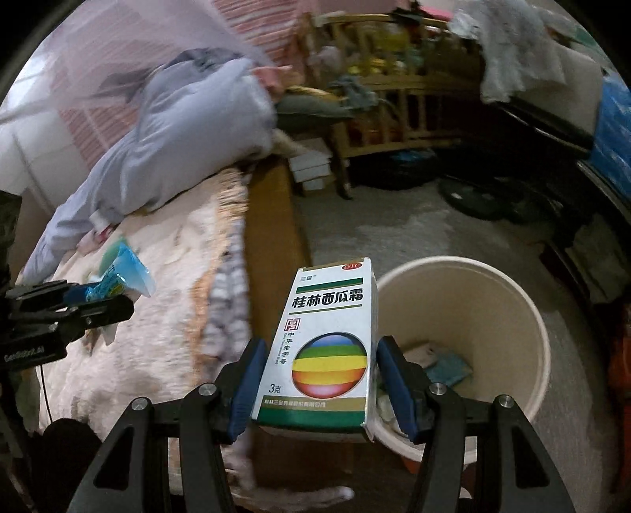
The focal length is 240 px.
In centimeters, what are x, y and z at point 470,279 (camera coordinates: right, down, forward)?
(21.7, 0.0, 29.5)

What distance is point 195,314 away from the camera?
0.21 m

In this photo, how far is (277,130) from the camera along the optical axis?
378 millimetres

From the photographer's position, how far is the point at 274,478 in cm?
12.3

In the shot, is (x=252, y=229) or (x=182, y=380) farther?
(x=252, y=229)

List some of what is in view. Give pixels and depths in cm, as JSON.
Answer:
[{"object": "bare floor", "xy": [394, 221], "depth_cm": 90.1}, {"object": "wooden crib", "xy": [394, 107], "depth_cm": 74.3}, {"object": "white medicine box", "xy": [327, 347], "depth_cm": 10.0}]

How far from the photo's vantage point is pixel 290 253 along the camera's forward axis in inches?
10.11

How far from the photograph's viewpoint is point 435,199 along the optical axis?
0.94 meters

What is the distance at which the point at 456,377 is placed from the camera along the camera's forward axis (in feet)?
1.26

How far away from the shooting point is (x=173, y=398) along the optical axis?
0.555 feet

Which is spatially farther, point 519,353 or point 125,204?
point 125,204

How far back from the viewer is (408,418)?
0.215ft

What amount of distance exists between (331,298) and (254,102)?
36.9cm

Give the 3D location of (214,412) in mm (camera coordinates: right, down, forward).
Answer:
(-33, 43, 65)

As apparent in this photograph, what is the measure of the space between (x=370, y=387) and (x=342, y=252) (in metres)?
0.79

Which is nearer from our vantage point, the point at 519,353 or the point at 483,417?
the point at 483,417

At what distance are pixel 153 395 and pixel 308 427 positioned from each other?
0.620ft

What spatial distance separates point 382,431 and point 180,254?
1.088 ft
